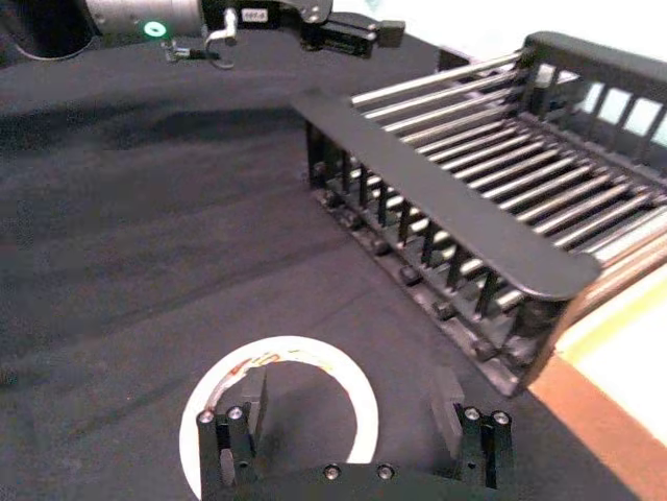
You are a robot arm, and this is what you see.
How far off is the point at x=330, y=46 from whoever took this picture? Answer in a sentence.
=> The distance from the camera to the point at x=330, y=46 is 0.311 metres.
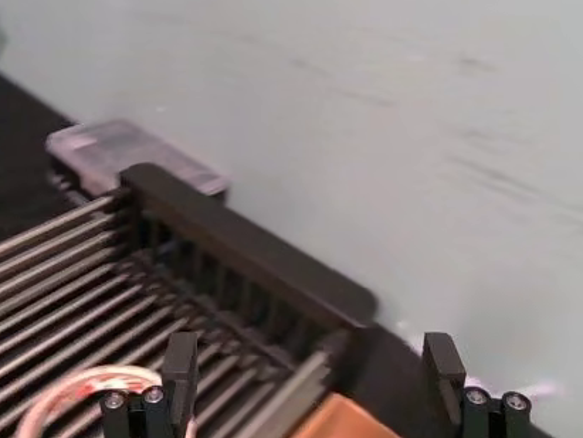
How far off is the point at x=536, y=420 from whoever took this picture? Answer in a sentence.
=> The distance from the camera to the point at x=536, y=420 is 0.386 metres.
